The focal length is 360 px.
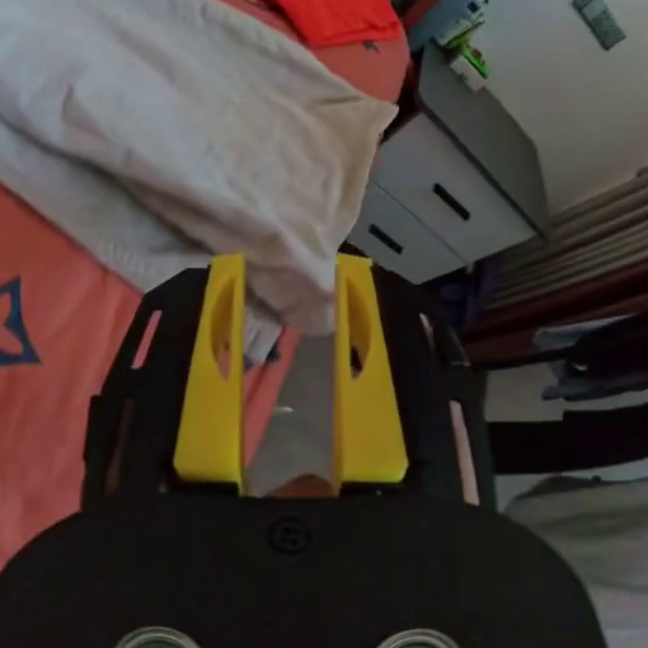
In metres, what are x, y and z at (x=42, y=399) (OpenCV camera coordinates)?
(-0.172, 0.055, 0.181)

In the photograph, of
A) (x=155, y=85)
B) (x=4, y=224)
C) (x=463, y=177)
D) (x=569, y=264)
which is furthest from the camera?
(x=569, y=264)

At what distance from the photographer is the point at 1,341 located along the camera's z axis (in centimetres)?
17.1

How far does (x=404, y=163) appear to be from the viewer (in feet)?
2.399

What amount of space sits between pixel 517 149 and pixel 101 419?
1041 mm

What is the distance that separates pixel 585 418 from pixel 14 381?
65.3cm

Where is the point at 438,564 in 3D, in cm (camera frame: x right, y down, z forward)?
(1.8, 3.7, 4.9)

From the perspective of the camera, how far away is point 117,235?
215 millimetres

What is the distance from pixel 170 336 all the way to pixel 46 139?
0.763ft

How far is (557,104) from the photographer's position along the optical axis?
79.5cm

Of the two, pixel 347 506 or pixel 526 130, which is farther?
pixel 526 130

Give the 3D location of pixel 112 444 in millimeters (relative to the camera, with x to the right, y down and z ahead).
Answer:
(-41, 26, 64)

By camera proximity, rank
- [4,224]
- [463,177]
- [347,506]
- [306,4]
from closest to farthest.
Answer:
[347,506] < [4,224] < [306,4] < [463,177]

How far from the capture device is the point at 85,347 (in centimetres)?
20.4

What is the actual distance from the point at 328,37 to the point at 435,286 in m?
0.873

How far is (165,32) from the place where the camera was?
9.90 inches

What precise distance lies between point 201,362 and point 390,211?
875 millimetres

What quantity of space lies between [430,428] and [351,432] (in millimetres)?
16

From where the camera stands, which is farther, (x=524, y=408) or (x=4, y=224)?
(x=524, y=408)

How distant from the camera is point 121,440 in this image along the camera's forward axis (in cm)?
6.4

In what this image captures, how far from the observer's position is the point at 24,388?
17.5cm

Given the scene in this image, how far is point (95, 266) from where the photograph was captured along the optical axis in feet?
0.702
